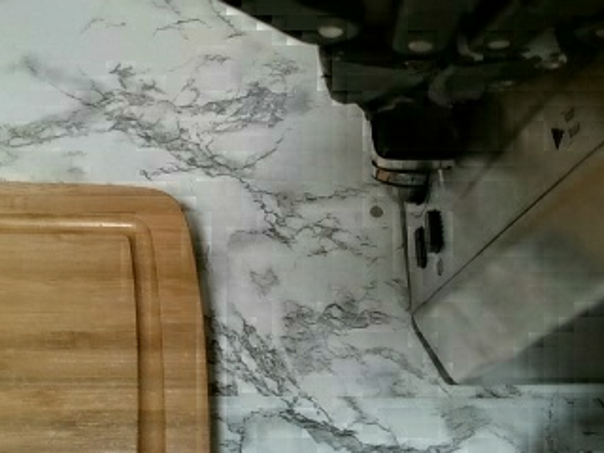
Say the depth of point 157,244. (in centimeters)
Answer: 24.4 centimeters
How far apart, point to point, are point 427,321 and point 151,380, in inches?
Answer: 4.2 inches
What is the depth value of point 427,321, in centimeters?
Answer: 22.1 centimeters
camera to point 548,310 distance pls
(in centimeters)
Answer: 15.7 centimeters
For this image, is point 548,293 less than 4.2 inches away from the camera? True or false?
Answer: false
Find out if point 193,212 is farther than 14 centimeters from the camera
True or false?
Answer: true
